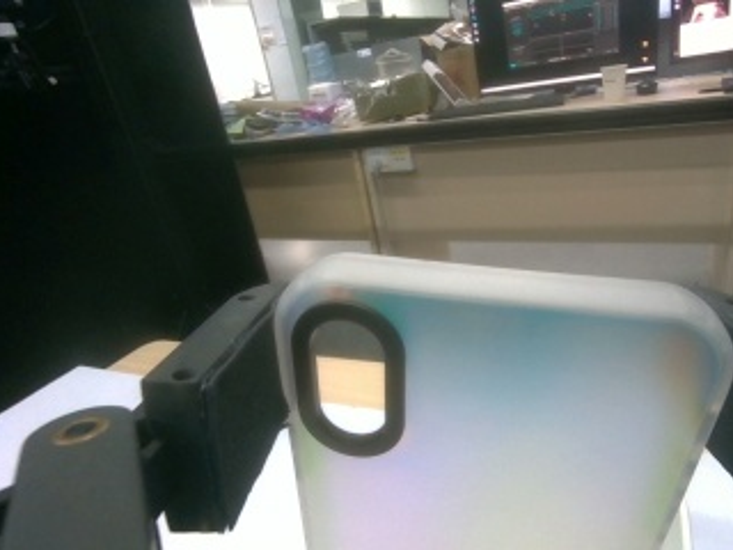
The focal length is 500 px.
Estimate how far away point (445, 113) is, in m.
1.71
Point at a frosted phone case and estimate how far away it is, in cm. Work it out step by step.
Location: (557, 374)
Edge pixels: (289, 402), (720, 402)
Size in pixels = 720 - 289 = 431 px
True size ~ 7.0 cm
Depth = focal length * true size / size in pixels = 500 * 7.0 / 431 = 8.1 cm
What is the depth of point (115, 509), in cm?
5.2
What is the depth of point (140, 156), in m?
1.40
